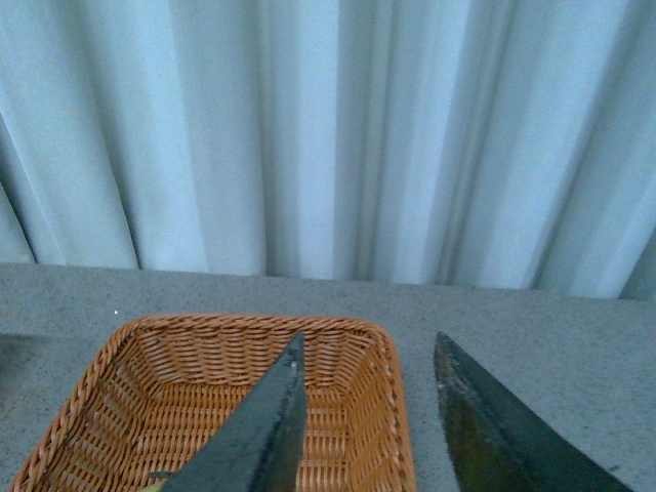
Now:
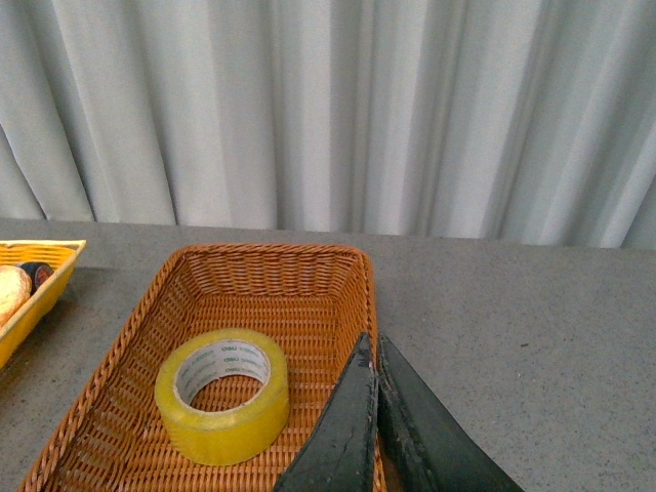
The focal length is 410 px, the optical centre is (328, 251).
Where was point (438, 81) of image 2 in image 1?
[477, 92]
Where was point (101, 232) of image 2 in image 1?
[40, 279]
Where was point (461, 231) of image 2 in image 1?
[498, 278]
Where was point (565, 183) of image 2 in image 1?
[636, 225]
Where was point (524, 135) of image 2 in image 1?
[583, 163]
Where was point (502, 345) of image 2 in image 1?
hidden
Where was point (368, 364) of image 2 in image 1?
on the gripper
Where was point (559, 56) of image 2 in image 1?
[639, 61]
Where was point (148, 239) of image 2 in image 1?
[99, 290]
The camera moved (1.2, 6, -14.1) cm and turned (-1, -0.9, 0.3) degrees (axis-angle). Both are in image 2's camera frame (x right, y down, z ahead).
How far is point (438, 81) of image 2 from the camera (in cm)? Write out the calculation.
Match in image 1: (477, 92)
Lens distortion: small
Without the rotation = (477, 92) rotated by (1, 0.9, -0.3) degrees = (485, 82)
Parallax in x = 485 − 438 = 47 px
Pixels from centre = 485 − 328 = 157 px
Depth = (focal length × move right − pixels from centre × move ahead) ÷ parallax = (410 × 1.2 − 157 × (-14.1)) ÷ 47 = (492 − (-2213.7)) ÷ 47 = 2705.7 ÷ 47 = 57.6 cm
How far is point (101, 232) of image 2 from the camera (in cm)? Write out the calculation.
Match in image 1: (40, 279)
Lens distortion: small
Without the rotation = (40, 279) rotated by (1, 0.9, -0.3) degrees = (50, 273)
Parallax in x = 50 − 101 = -51 px
Pixels from centre = 50 − 328 = -278 px
Depth = (focal length × move right − pixels from centre × move ahead) ÷ parallax = (410 × 1.2 − (-278) × (-14.1)) ÷ (-51) = (492 − 3919.8) ÷ (-51) = -3427.8 ÷ (-51) = 67.2 cm
